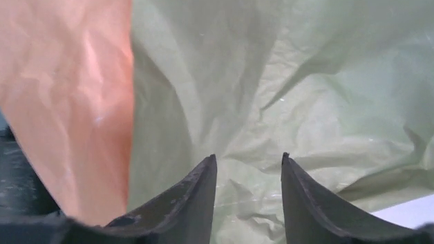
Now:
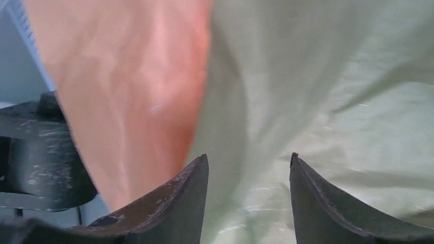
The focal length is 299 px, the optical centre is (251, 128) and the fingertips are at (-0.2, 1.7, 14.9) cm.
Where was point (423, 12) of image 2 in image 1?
[312, 17]
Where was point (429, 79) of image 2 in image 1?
[328, 70]
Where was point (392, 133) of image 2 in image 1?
[310, 121]
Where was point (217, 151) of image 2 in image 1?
[162, 153]
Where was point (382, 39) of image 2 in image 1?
[287, 42]
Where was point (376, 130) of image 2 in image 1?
[297, 120]
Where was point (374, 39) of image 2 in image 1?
[280, 42]
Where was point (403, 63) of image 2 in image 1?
[307, 60]
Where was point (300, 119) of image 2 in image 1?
[234, 119]
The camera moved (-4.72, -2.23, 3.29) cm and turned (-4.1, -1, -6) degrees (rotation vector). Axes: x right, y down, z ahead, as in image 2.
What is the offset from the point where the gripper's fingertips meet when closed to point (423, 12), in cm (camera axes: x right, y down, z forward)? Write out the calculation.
Same point in image 1: (312, 17)
Lens distortion: small
Corrected for the turn = (312, 17) rotated by (4.1, 1, 6) degrees = (332, -1)
Shift in x = 332 − 423 = -91 px
Pixels from centre = 332 − 251 = 81 px
Depth = (focal length × move right − pixels from centre × move ahead) ÷ shift = (299 × (-4.72) − 81 × 3.29) ÷ (-91) = (-1411.28 − 266.49) ÷ (-91) = -1677.77 ÷ (-91) = 18.4 cm
Right of the camera ≈ 10.7 cm
Down from the camera ≈ -7.2 cm
From the fingertips = (right, down, depth) − fingertips = (10.7, -7.2, 18.4) − (-0.2, 1.7, 14.9) = (10.9, -8.9, 3.5) cm
Is that point where the fingertips would close? no
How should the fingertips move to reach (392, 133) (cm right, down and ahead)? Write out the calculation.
Same point in image 1: (310, 121)
Lens distortion: small
Corrected for the turn = (310, 121) rotated by (4.1, 1, 6) degrees = (317, 106)
Shift in x = 317 − 392 = -75 px
Pixels from centre = 317 − 251 = 66 px
Depth = (focal length × move right − pixels from centre × move ahead) ÷ shift = (299 × (-4.72) − 66 × 3.29) ÷ (-75) = (-1411.28 − 217.14) ÷ (-75) = -1628.42 ÷ (-75) = 21.7 cm
Right of the camera = (x − centre x) × depth ÷ focal length = (392 − 251) × 21.7 ÷ 299 = 10.2 cm
Down from the camera = (y − centre y) × depth ÷ focal length = (133 − 128) × 21.7 ÷ 299 = 0.4 cm
From the fingertips = (right, down, depth) − fingertips = (10.2, 0.4, 21.7) − (-0.2, 1.7, 14.9) = (10.4, -1.3, 6.8) cm
Is that point where the fingertips would close? no
